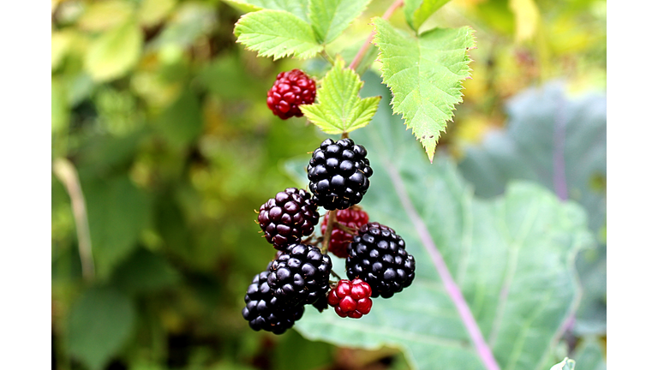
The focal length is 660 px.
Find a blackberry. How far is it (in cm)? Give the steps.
Position in the image: (380, 260)
Edges: (359, 229), (401, 290)
Size in the image = √((401 - 359)² + (290 - 229)²) = 74 px
Real size ≈ 2.2 cm
Depth = focal length × real size / size in the image = 660 × 2.2 / 74 = 19.6 cm
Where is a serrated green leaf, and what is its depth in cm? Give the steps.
Position in the image: (425, 76)
Edges: (420, 35), (430, 160)
Size in the image = √((430 - 420)² + (160 - 35)²) = 125 px
Real size ≈ 3.6 cm
Depth = focal length × real size / size in the image = 660 × 3.6 / 125 = 19.0 cm
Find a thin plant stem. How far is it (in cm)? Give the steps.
Position in the image: (78, 213)
Edges: (63, 158), (92, 279)
Size in the image = √((92 - 63)² + (279 - 158)²) = 124 px
Real size ≈ 7.6 cm
Depth = focal length × real size / size in the image = 660 × 7.6 / 124 = 40.5 cm
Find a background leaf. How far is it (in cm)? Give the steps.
Position in the image: (555, 164)
Edges: (526, 91), (603, 331)
Size in the image = √((603 - 526)² + (331 - 91)²) = 252 px
Real size ≈ 15.4 cm
Depth = focal length × real size / size in the image = 660 × 15.4 / 252 = 40.3 cm
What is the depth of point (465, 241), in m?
0.33
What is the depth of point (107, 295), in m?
0.43
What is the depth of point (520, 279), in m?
0.32
